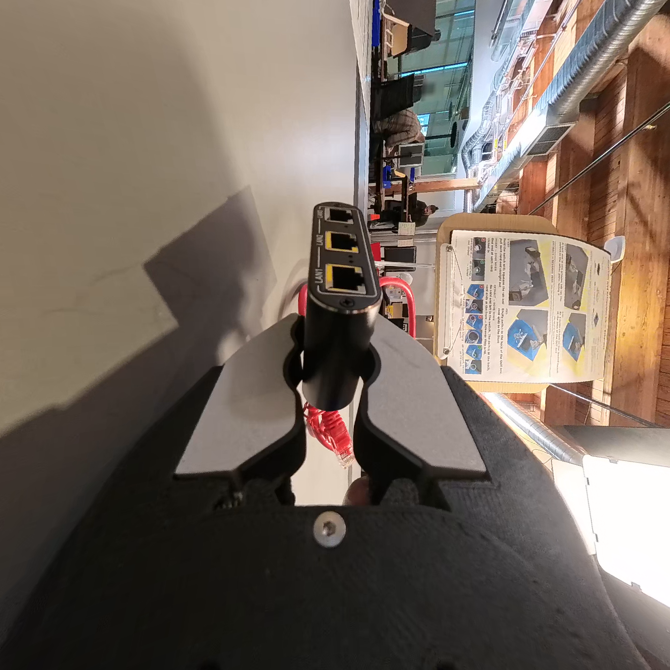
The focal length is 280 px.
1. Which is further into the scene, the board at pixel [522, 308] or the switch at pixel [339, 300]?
board
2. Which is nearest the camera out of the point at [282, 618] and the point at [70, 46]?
point at [282, 618]
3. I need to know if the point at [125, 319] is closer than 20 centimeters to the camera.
yep
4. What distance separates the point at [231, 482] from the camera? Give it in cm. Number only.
6.2
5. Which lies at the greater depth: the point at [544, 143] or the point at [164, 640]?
point at [544, 143]
